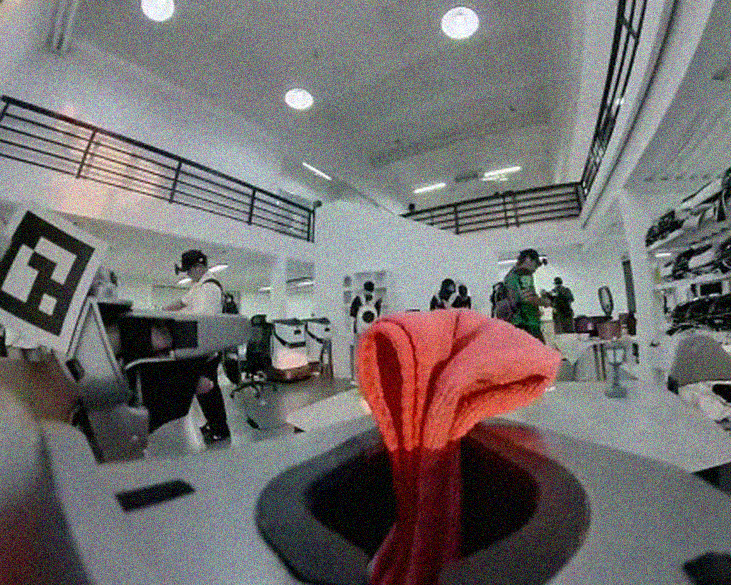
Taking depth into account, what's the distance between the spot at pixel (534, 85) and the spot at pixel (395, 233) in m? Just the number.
4.67
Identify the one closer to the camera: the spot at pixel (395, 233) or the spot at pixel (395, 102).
spot at pixel (395, 233)
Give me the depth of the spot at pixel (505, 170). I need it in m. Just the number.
6.46
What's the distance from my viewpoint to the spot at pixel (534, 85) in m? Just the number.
3.84
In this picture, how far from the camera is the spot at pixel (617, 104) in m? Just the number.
1.68
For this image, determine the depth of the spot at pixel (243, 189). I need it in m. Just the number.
4.88
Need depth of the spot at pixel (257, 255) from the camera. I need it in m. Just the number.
5.02
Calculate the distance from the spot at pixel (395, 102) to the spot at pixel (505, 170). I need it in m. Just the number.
3.85
